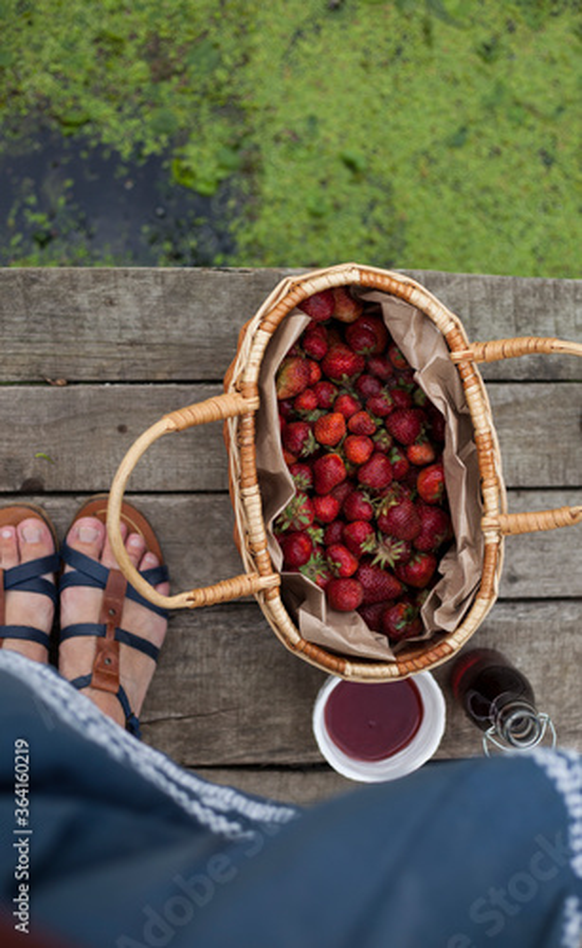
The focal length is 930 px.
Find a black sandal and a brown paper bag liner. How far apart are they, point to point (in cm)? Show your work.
Black sandal: at (110, 607), depth ≈ 91.7 cm
Brown paper bag liner: at (455, 480), depth ≈ 84.0 cm
Gap in the image plane ≈ 34.8 cm
Depth gap = 91.7 − 84.0 = 7.7 cm
Straight-line distance = √(gap in the image plane² + depth gap²) = √(34.8² + 7.7²) = 35.6 cm
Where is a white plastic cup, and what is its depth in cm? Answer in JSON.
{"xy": [397, 759], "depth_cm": 85.3}
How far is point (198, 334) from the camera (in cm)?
90.6
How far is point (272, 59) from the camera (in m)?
1.14
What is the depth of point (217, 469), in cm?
91.1
